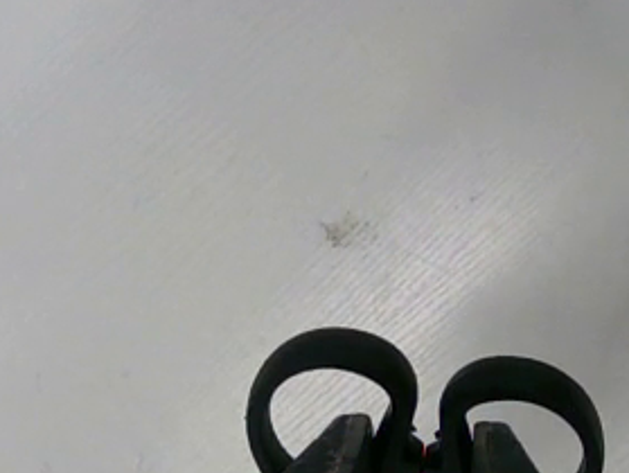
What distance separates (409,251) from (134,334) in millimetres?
124

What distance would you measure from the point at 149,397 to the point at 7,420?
0.213 ft

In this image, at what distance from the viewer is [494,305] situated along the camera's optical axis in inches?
14.30

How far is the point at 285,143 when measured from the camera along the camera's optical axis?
385 millimetres

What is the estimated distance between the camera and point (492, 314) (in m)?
0.363

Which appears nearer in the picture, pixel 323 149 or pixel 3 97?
pixel 323 149

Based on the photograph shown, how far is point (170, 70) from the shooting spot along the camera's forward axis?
39.6cm

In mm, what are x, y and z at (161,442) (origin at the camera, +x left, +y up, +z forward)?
(65, -90, 389)

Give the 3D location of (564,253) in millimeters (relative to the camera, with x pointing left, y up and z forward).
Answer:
(-104, -7, 359)

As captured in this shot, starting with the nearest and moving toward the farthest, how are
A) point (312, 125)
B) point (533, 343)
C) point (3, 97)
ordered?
point (533, 343) < point (312, 125) < point (3, 97)

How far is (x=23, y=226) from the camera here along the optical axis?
15.97 inches

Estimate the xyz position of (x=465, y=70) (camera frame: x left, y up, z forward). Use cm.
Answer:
(-6.3, 6.9, 37.1)

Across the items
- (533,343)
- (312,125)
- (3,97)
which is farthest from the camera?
(3,97)

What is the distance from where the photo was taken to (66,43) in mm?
406

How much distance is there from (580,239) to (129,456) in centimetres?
21.5

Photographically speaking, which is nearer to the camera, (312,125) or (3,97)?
(312,125)

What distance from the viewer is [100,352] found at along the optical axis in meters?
0.396

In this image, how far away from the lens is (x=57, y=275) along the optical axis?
1.318 ft

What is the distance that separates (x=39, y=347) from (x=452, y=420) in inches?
11.99

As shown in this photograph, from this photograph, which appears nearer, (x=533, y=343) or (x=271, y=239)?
(x=533, y=343)

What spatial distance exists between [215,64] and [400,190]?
0.310ft

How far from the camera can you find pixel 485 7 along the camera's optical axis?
371 mm

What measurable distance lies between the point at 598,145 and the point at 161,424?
0.221 meters
